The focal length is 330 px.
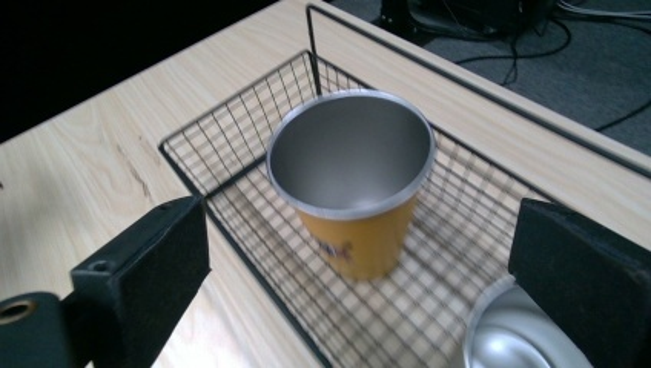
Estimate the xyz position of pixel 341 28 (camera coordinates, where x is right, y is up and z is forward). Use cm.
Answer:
(2.3, 20.4, 43.1)

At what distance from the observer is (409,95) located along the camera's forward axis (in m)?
0.346

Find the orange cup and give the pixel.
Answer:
(349, 184)

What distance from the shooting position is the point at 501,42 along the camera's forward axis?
1399 mm

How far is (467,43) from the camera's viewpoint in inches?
55.72

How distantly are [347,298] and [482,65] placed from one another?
4.533 ft

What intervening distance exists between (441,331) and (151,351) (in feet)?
0.643

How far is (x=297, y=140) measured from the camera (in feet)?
0.638

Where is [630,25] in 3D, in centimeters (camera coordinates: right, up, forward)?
(125.7, 65.8, 136.6)

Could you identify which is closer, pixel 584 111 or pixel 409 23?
pixel 584 111

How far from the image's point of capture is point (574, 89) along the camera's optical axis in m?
1.205

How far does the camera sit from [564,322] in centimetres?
7.4

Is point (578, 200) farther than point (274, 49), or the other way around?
point (274, 49)

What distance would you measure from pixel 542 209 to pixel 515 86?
4.583 ft

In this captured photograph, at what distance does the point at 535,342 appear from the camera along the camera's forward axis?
0.543 ft

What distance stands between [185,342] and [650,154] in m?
1.359

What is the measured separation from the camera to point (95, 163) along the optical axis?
34.7 centimetres

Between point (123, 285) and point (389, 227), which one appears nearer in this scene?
point (123, 285)
